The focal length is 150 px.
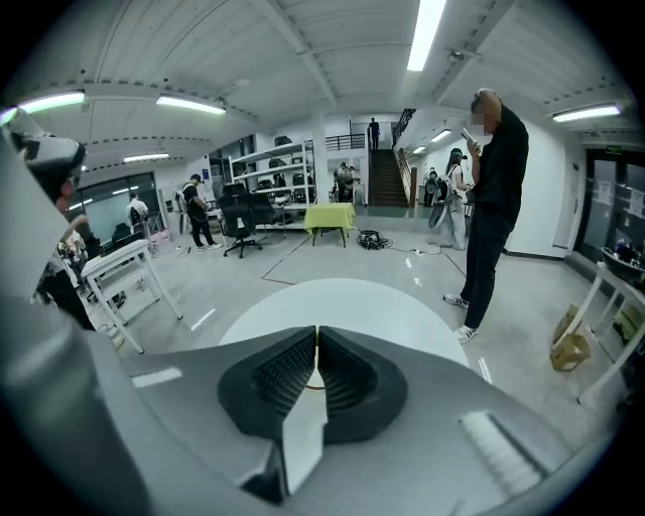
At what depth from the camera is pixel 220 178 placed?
4.57 meters

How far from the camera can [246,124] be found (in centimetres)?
304.1

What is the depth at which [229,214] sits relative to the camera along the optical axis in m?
2.54

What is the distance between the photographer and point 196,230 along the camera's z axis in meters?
3.15

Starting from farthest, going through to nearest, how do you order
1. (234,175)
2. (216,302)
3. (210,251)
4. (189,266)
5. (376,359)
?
(234,175), (210,251), (189,266), (216,302), (376,359)

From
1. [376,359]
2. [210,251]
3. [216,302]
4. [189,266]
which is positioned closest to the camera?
[376,359]

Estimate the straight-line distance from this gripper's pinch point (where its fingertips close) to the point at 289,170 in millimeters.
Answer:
4045

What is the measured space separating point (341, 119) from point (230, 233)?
4220 mm

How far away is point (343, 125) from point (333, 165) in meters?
1.27

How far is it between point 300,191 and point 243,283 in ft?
8.75

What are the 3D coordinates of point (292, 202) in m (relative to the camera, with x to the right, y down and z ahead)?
(-0.731, -1.378, 3.826)

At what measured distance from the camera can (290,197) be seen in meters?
3.73

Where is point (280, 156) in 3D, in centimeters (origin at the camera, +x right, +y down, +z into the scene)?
(-104.3, -255.5, 351.0)

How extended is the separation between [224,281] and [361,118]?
5.16 metres

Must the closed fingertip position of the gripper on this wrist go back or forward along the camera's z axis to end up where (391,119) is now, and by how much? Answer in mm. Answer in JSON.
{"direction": "forward", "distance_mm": 3236}

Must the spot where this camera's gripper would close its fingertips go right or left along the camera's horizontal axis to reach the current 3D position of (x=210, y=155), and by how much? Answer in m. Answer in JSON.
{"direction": "left", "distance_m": 4.068}

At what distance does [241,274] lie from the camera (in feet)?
7.16

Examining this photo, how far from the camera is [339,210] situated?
2.61 meters

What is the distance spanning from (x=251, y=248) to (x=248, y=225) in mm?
488

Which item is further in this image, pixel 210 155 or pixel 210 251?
pixel 210 155

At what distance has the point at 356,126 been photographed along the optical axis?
3.55 metres

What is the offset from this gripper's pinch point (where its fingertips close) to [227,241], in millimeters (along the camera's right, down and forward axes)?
(-2243, -379, 3232)

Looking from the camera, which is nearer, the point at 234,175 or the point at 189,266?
the point at 189,266

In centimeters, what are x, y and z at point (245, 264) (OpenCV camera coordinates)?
(-128.6, 16.5, 245.0)

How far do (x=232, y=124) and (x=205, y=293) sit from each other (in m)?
4.17

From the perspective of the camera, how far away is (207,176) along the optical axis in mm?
4502

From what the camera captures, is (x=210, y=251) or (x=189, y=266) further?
(x=210, y=251)
